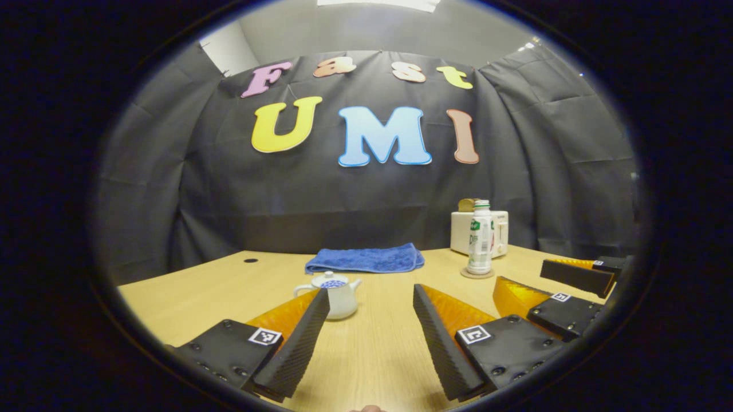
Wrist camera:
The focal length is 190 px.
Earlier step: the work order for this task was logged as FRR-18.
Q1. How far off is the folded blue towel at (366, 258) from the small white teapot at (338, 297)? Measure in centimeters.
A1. 28.4 cm.

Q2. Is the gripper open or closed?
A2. It's open.

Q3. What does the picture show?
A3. A fisheye view of a light wooden table with a teapot, a blue towel, a bottle and a white toaster, with gripper jaws in front and colorful letters reading "Fast UMI" on a black curtain behind.

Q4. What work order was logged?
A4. The work order logged was FRR-18.

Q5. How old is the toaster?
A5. Can't tell from the photo.

